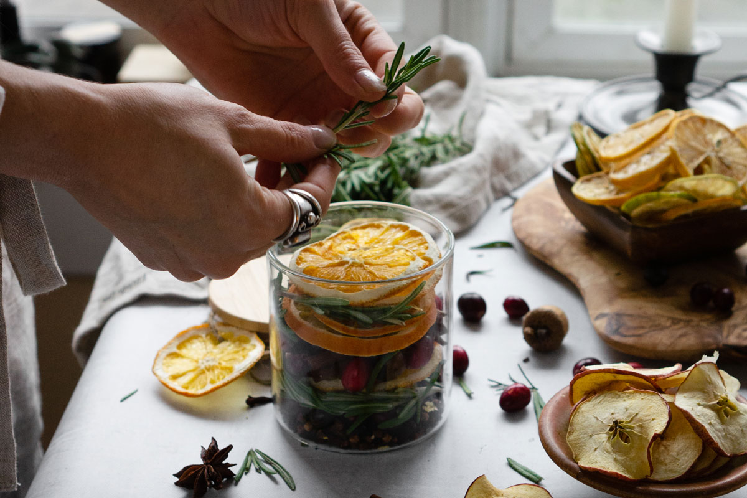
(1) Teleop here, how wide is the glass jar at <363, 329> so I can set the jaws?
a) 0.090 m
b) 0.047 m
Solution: a
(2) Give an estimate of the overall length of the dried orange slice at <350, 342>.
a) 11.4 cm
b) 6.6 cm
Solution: b
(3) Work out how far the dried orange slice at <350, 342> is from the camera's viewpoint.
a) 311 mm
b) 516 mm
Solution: b
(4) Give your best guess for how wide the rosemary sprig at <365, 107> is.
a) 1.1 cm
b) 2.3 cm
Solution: b
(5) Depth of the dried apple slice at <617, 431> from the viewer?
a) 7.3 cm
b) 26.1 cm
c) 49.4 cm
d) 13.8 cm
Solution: c
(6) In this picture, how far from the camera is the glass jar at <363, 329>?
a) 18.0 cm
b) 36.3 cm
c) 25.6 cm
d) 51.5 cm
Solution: d
